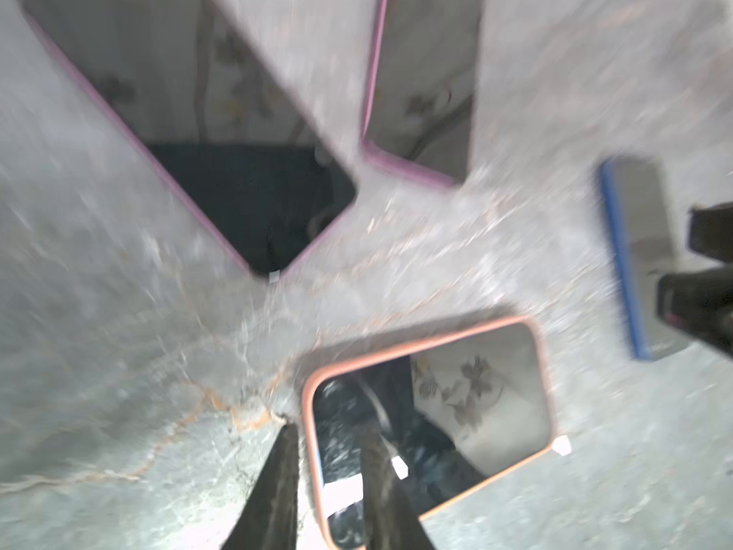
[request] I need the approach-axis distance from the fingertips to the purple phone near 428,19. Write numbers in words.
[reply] eighteen centimetres
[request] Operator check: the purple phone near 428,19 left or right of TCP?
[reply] right
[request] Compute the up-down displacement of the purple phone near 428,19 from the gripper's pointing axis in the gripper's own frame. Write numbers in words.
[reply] up: twelve centimetres
